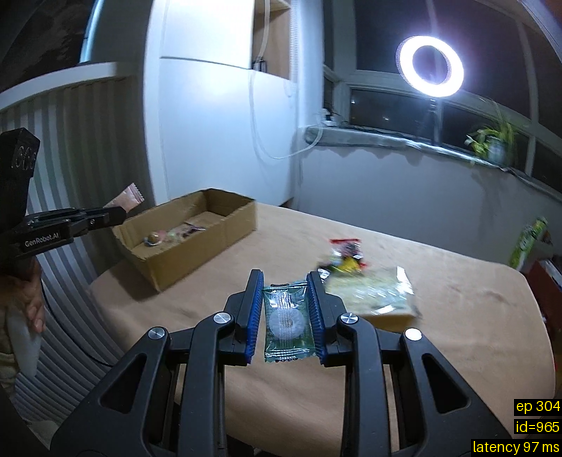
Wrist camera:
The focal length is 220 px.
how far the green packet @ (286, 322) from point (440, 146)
92.1 cm
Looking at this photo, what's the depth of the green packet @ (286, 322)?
9.6 cm
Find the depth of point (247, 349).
6.7 cm
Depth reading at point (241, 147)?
61.7 cm
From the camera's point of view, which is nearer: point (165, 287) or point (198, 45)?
Point (165, 287)
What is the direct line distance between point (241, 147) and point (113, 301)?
52.9 cm
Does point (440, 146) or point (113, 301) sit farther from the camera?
Point (440, 146)
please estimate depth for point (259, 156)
70.8 cm
